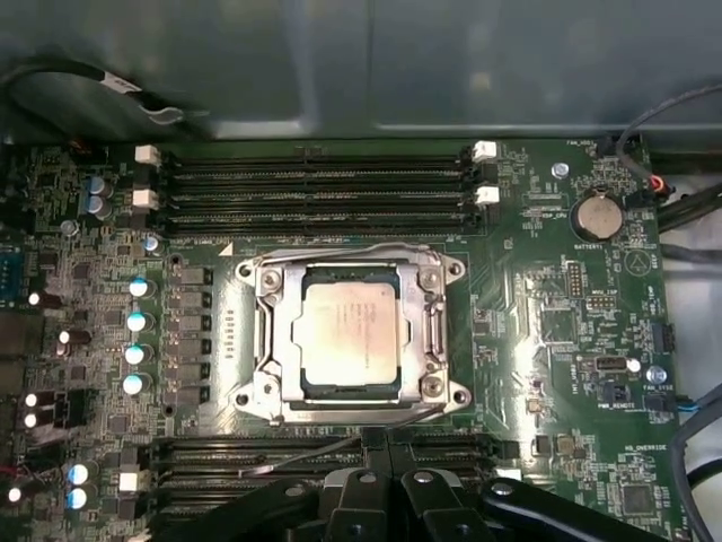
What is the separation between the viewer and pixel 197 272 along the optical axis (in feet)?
0.640

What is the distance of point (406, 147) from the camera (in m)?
0.210

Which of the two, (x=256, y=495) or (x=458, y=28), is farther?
(x=458, y=28)

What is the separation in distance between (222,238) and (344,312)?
6.6 centimetres

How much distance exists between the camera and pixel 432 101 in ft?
0.605

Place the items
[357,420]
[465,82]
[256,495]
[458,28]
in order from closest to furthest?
[256,495] → [458,28] → [465,82] → [357,420]

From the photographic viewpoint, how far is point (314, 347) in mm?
190

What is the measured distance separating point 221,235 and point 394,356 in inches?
3.71

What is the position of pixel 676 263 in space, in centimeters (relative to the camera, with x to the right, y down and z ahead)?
(15.7, -0.6, 21.9)

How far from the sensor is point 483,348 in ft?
0.648

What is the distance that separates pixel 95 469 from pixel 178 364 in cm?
5.6

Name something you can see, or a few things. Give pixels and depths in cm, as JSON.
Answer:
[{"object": "green motherboard", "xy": [542, 328], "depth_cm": 19.9}, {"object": "thin metal-framed cpu cover", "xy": [431, 328], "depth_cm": 19.2}]

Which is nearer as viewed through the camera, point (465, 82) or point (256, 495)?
point (256, 495)

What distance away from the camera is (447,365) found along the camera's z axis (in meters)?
0.191

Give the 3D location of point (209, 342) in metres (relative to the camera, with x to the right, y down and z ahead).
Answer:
(-0.066, 0.029, 0.197)

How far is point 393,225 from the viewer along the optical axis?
0.661 ft

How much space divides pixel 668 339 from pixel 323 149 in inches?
6.94

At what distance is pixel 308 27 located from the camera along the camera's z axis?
14.1 cm
